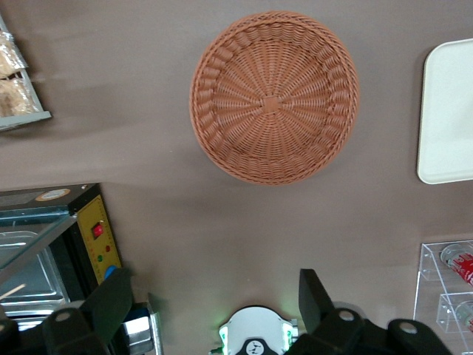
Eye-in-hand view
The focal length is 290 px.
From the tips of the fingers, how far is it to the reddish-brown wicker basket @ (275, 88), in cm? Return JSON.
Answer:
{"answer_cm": 43.5}
